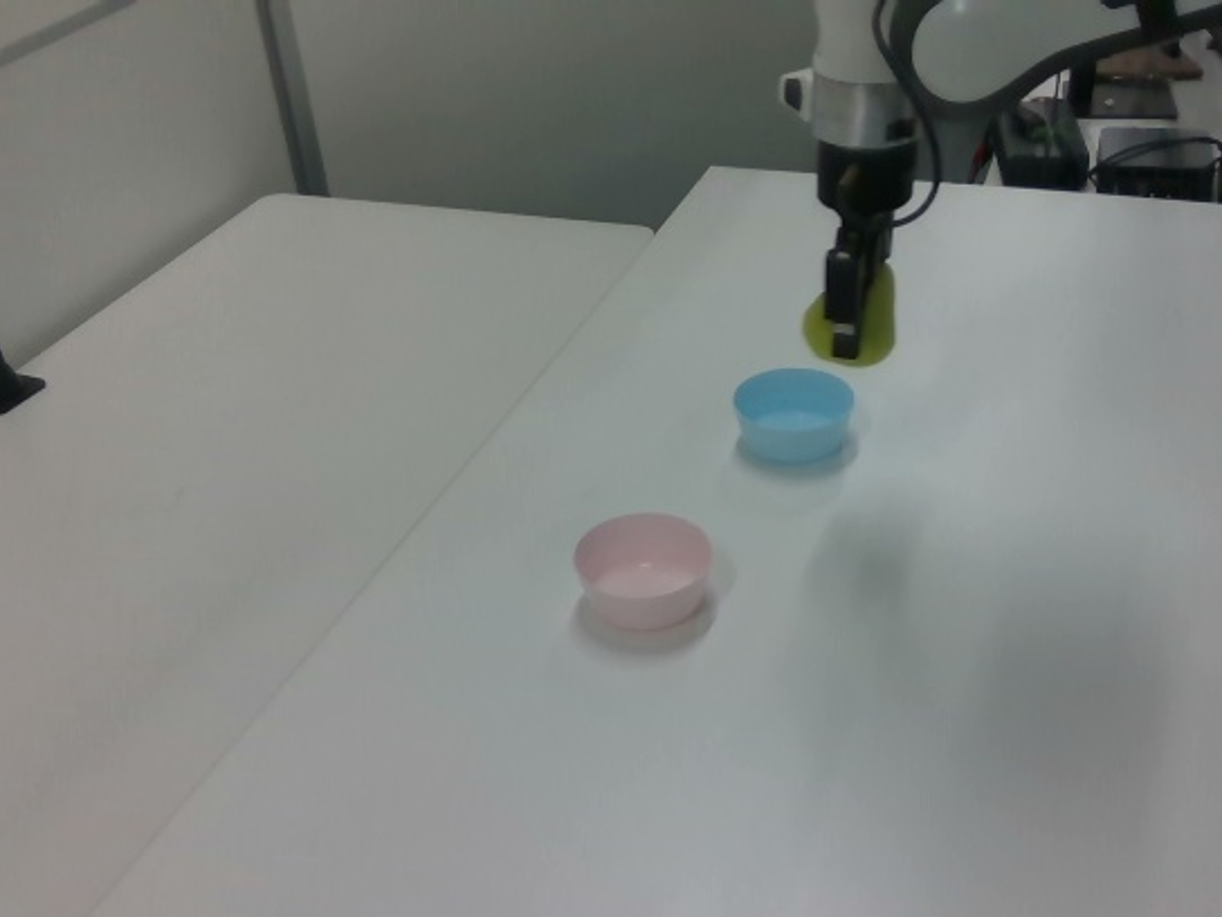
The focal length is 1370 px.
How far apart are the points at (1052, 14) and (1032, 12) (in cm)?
1.2
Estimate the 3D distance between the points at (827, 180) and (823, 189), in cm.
1.1
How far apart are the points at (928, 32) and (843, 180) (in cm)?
18.5
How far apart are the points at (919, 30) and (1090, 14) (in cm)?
10.1
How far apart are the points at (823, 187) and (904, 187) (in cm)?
6.1
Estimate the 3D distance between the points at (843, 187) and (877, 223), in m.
0.058
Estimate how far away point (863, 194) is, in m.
1.032
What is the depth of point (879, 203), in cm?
103.5
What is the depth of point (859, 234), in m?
1.051
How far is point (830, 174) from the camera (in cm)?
103.7
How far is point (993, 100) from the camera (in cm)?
87.0
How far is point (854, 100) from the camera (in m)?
0.984
